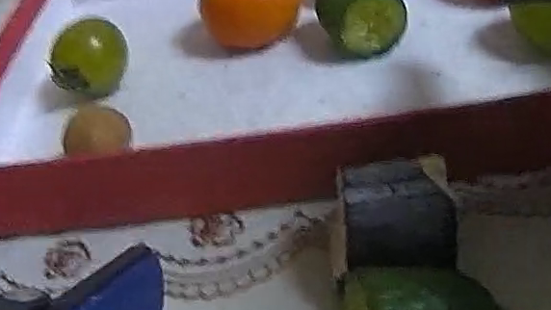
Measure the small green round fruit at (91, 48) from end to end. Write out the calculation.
Real span ≈ 3.4 cm
Opposite edges: (76, 95), (102, 18)
Span in pixels = √((102 - 76)² + (95 - 18)²) = 81 px
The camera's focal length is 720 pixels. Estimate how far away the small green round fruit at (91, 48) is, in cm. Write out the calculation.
Distance from the camera = focal length × real span / span in pixels = 720 × 3.4 / 81 = 30.2 cm
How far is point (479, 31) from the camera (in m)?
0.310
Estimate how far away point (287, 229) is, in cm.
22.6
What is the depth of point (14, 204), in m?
0.220
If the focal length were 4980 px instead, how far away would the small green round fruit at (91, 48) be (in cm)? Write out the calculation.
Distance from the camera = focal length × real span / span in pixels = 4980 × 3.4 / 81 = 209.0 cm
